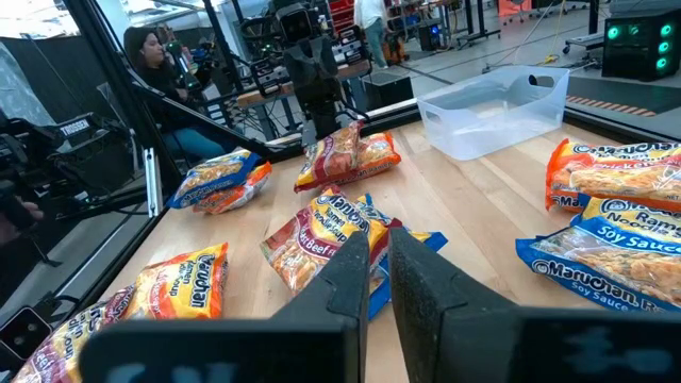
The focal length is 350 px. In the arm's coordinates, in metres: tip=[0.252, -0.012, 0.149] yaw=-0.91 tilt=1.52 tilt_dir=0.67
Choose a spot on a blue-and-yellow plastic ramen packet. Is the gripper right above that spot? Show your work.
Blue-and-yellow plastic ramen packet: pixel (611, 256)
Going straight down, the gripper lands: below the picture
Gap right in the picture ≈ 0.161 m
Gap up in the picture ≈ 0.121 m
Picture right, in the arm's axes = (cos(yaw), sin(yaw)) = (cos(-0.91), sin(-0.91)) = (0.614, -0.790)
Picture up, in the arm's axes = (-sin(yaw), cos(yaw)) = (0.790, 0.614)
Move = gap right * picture right + gap up * picture up = 0.161 * (0.614, -0.790) + 0.121 * (0.790, 0.614) = (0.194, -0.053) m
Target = tip + move = (0.252, -0.012) + (0.194, -0.053) = (0.446, -0.065) m
Length of the move = sqrt(0.194^2 + (-0.053)^2) = 0.201 m
Lined up (within 0.02 m)? 0.201 >= 0.02, so no
